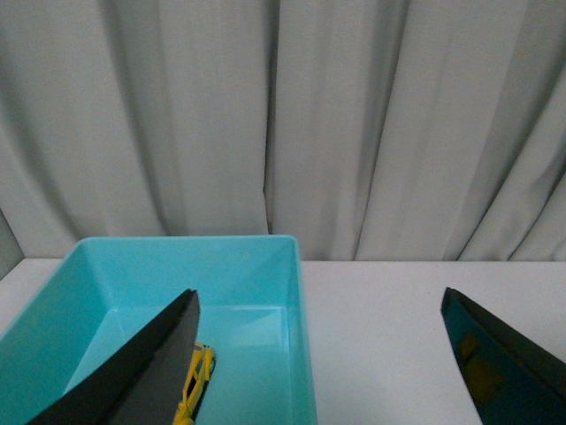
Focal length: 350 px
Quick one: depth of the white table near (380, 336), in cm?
40.8
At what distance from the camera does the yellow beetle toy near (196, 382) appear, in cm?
32.5
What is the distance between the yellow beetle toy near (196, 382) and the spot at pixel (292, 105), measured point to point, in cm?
29.4
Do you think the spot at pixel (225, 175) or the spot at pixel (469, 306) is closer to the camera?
spot at pixel (469, 306)
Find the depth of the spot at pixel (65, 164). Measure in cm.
43.7
